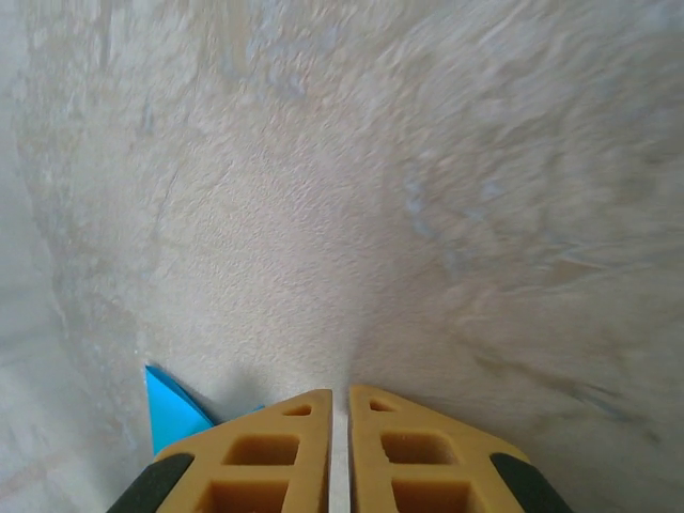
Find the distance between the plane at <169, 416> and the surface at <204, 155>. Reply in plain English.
Straight-line distance, the plane at <169, 416> to the surface at <204, 155>: 9.7 cm.
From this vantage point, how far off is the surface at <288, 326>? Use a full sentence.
The distance from the camera to the surface at <288, 326> is 10.3 cm.
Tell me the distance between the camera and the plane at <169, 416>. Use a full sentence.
The distance from the camera to the plane at <169, 416> is 14.9 cm.
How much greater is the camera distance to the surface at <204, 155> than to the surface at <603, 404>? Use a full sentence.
How much farther the surface at <204, 155> is than the surface at <603, 404> from the camera: 4.4 cm.
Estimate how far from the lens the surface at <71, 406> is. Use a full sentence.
The range from the camera to the surface at <71, 406> is 22.4 cm.
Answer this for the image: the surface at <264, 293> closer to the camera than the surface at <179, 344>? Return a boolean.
true
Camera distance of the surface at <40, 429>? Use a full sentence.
In camera coordinates, the surface at <40, 429> has a depth of 27.5 cm.
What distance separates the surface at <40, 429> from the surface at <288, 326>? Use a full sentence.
distance from the surface at <40, 429> to the surface at <288, 326> is roughly 27.0 cm
